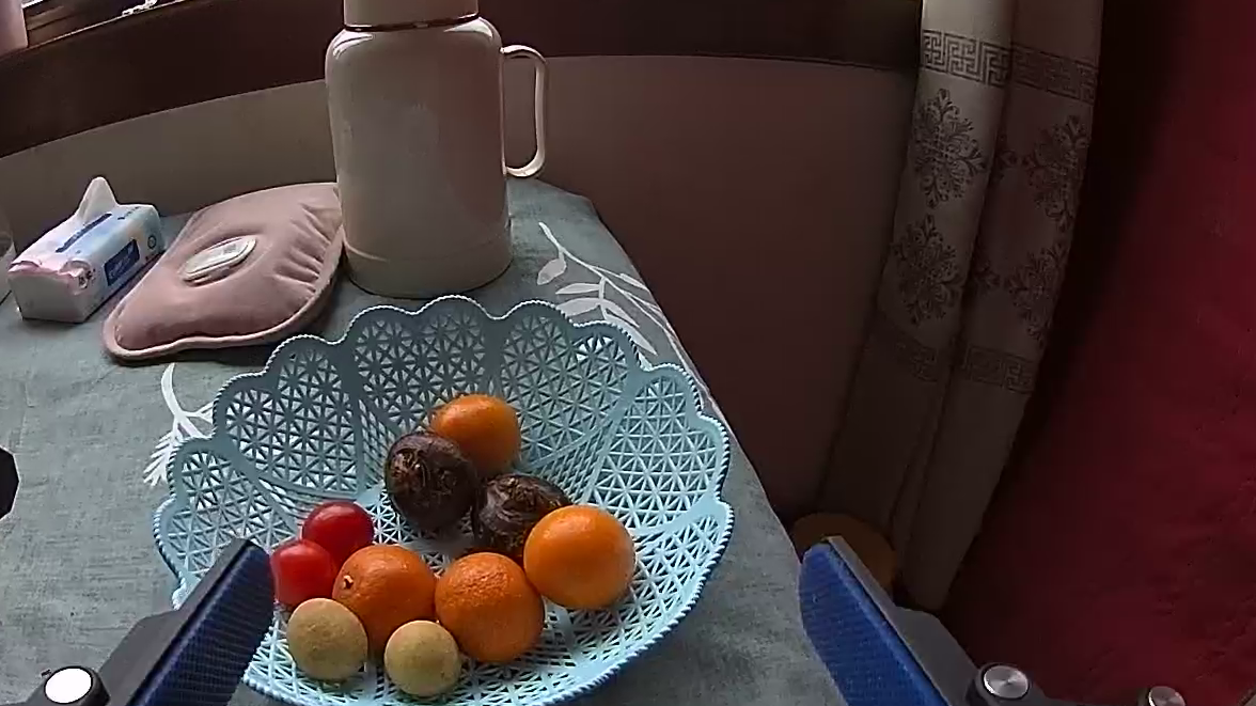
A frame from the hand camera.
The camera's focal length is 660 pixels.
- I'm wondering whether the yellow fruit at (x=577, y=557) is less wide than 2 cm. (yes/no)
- No.
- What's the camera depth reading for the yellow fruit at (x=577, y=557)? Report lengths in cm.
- 21.2 cm.
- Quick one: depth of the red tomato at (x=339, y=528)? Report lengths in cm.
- 24.7 cm.
